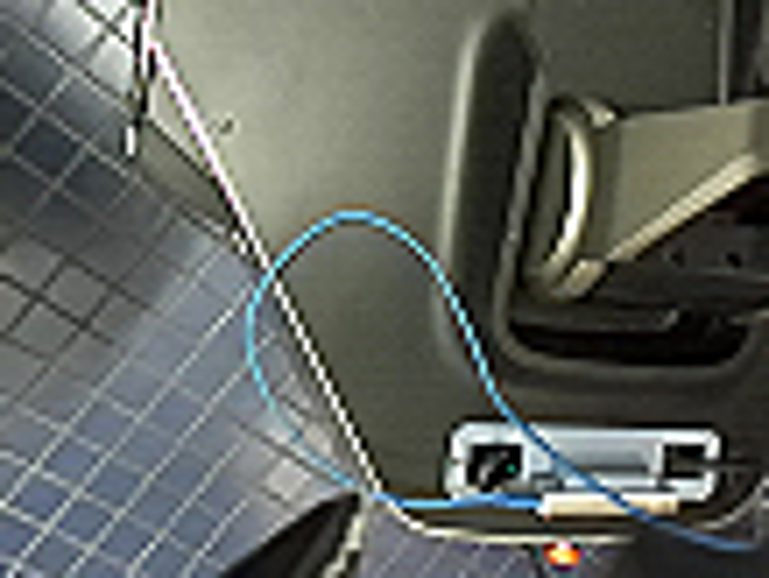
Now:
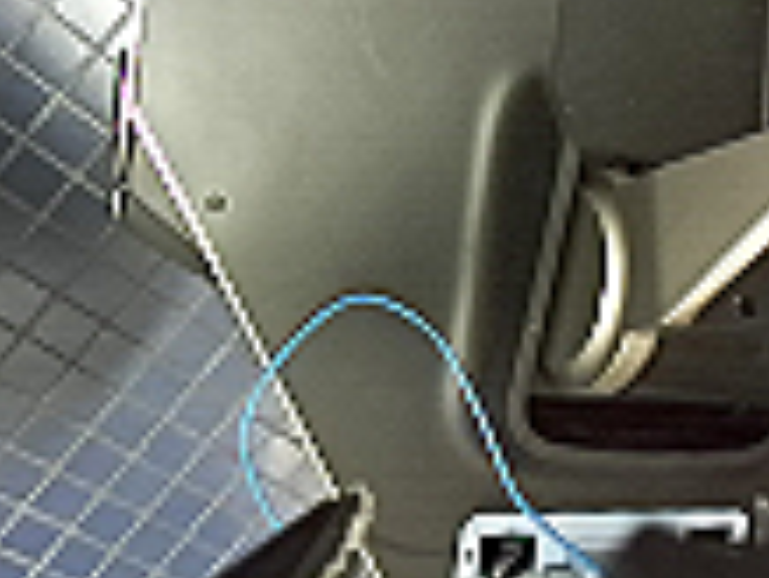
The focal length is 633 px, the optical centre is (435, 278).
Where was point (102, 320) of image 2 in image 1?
[111, 285]
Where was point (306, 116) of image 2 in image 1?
[306, 49]
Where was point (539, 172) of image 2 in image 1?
[515, 98]
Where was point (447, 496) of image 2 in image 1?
[438, 405]
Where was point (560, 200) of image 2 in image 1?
[532, 129]
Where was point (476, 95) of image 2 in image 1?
[457, 34]
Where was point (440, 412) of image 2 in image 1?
[429, 324]
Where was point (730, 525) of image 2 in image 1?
[704, 444]
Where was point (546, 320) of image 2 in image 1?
[525, 229]
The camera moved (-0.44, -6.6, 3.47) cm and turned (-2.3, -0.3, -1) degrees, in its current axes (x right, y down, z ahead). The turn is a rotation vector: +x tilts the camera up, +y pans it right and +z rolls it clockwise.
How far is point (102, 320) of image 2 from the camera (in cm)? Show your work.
In image 1: (111, 285)
Lens distortion: small
With the camera's turn undone = (111, 285) rotated by (2.3, 0.3, 1) degrees = (115, 254)
Disparity in y = 254 - 320 = -66 px
Pixels from centre = 254 - 278 = -24 px
Depth = (focal length * move down - pixels from centre * move ahead) / disparity = (633 * (-6.6) - (-24) * 3.47) / (-66) = (-4177.8 - (-83.28)) / (-66) = -4094.52 / (-66) = 62.0 cm
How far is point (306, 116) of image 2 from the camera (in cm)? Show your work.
In image 1: (306, 49)
Lens distortion: small
With the camera's turn undone = (306, 49) rotated by (2.3, 0.3, 1) degrees = (312, 18)
Disparity in y = 18 - 116 = -98 px
Pixels from centre = 18 - 278 = -260 px
Depth = (focal length * move down - pixels from centre * move ahead) / disparity = (633 * (-6.6) - (-260) * 3.47) / (-98) = (-4177.8 - (-902.2)) / (-98) = -3275.6 / (-98) = 33.4 cm
